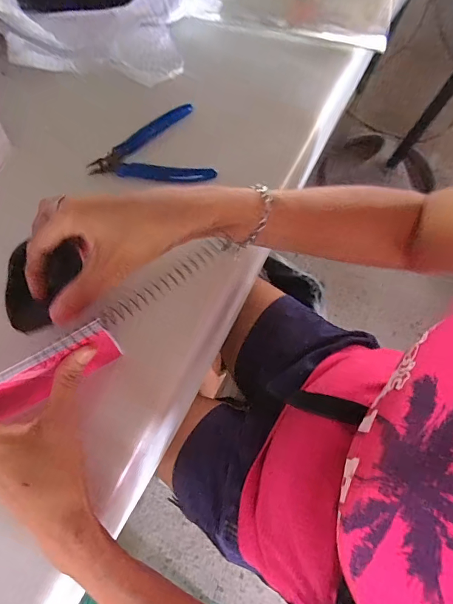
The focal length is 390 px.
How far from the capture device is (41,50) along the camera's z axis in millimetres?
394

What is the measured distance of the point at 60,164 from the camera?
50.0 centimetres

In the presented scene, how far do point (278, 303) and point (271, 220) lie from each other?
10.50 inches

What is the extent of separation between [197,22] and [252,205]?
30.2cm

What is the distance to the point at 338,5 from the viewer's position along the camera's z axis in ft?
1.743

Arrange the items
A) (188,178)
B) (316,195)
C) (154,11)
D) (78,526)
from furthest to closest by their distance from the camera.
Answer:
(154,11) → (188,178) → (316,195) → (78,526)

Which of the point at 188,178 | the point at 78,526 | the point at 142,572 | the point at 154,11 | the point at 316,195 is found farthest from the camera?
the point at 154,11

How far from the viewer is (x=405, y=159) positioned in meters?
1.283

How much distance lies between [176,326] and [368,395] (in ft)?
0.654

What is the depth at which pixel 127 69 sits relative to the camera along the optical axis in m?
0.402

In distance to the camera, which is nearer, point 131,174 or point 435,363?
point 435,363

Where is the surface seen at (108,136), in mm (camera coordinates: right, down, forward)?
(-150, -206, 490)

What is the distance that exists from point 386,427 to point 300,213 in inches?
6.66

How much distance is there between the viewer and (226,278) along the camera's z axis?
368 millimetres

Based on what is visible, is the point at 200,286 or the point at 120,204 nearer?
the point at 120,204

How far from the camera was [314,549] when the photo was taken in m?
0.356

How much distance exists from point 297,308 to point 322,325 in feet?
0.139

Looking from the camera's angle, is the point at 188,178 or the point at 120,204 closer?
the point at 120,204

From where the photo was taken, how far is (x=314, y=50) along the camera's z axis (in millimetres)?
465

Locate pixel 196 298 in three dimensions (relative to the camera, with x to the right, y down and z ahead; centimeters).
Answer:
(-2.9, -0.2, 35.7)

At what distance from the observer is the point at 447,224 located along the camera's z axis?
337 millimetres

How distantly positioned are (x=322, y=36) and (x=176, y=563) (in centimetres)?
109.9

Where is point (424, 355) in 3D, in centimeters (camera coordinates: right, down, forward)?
(13.7, 3.9, 28.5)
